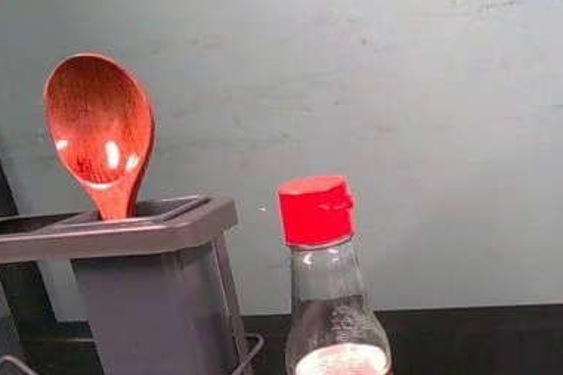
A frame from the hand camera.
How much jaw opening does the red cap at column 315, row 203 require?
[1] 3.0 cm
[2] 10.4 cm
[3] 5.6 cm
[1] 3.0 cm

